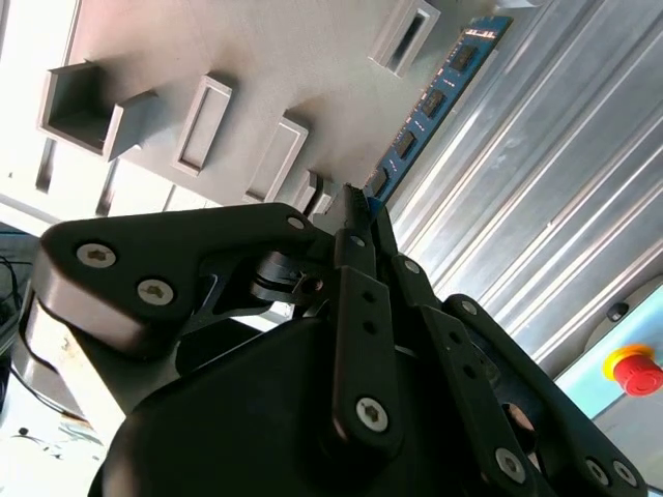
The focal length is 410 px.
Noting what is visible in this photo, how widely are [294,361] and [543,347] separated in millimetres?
328

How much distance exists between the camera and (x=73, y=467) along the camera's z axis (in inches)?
63.18

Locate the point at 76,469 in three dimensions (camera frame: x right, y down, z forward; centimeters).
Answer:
(-100.7, 89.0, 160.8)

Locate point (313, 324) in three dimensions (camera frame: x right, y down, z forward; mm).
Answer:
(-4, 17, 89)

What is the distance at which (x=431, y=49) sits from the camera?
22.6cm

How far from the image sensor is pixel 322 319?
0.092 metres

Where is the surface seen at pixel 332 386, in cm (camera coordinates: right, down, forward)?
(0.0, 2.4, 6.9)

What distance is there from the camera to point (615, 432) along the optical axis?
0.348 metres

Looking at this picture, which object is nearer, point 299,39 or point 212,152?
point 299,39

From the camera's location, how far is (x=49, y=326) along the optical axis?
0.247ft

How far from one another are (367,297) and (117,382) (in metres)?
0.054

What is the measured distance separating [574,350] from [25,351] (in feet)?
1.235

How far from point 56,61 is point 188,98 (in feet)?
0.248

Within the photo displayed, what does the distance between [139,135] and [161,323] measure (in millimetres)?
209

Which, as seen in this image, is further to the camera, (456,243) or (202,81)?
(456,243)

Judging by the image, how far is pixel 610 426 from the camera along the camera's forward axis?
344 millimetres

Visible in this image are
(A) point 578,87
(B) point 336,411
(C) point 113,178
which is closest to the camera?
(B) point 336,411

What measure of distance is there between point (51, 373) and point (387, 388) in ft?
0.222

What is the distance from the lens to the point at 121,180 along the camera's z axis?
26.9cm

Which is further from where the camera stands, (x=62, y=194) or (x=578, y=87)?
(x=62, y=194)

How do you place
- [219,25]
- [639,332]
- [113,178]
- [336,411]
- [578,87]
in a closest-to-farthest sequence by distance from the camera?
[336,411], [219,25], [578,87], [113,178], [639,332]

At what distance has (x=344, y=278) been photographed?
97mm

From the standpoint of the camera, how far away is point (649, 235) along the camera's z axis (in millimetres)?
292
